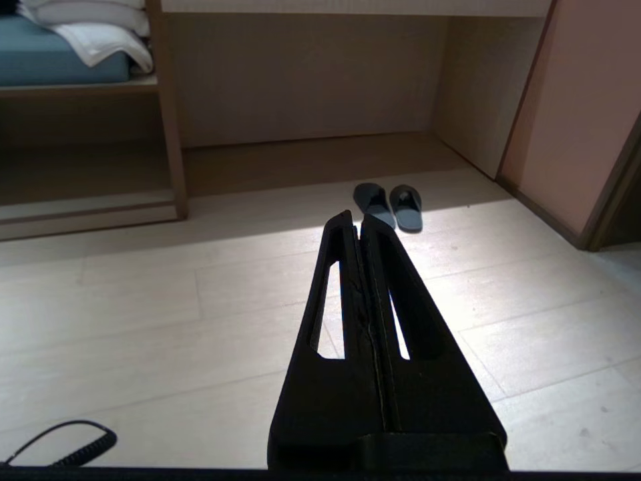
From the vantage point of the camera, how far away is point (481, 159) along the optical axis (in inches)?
68.64

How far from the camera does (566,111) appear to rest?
1.347 meters

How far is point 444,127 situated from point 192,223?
122.3 centimetres

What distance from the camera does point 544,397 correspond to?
2.962 feet

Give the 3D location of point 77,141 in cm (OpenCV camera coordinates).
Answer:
(-89.4, -36.4, 158.2)

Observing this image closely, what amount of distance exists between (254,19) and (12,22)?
760 millimetres

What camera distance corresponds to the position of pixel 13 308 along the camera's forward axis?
1026 mm

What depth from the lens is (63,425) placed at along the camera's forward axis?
80.0 centimetres

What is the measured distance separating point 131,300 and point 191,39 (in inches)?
39.35

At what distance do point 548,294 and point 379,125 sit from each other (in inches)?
43.60

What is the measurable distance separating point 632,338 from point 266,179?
4.001 feet

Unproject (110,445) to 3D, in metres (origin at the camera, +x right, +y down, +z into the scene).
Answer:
(-0.378, 0.369, 0.772)

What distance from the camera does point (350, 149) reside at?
1856 millimetres

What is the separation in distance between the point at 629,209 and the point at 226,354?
1.232 m

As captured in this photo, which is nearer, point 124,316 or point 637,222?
point 124,316

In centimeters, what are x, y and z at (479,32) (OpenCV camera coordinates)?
(61.2, -80.3, 164.8)

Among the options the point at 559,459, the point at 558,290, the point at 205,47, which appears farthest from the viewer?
the point at 205,47

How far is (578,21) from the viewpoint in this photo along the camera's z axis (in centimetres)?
126.7

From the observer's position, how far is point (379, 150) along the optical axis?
1861 millimetres

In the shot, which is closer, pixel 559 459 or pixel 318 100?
pixel 559 459

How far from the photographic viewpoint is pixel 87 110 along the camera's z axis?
153.3cm

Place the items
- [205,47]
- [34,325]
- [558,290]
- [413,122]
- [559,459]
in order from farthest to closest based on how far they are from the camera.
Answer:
[413,122], [205,47], [558,290], [34,325], [559,459]
